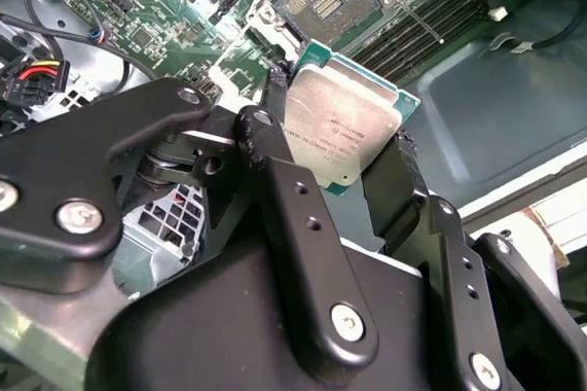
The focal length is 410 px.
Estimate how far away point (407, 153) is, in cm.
14.3
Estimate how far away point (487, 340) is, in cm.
7.4
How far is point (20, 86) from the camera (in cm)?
23.8
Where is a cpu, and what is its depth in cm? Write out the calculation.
Location: (343, 132)
Opposite edges: (286, 92), (382, 149)
Apparent size = √((382 - 286)² + (149 - 92)²) = 112 px
Physical size ≈ 4.1 cm
Depth = focal length · physical size / apparent size = 410 · 4.1 / 112 = 15.0 cm
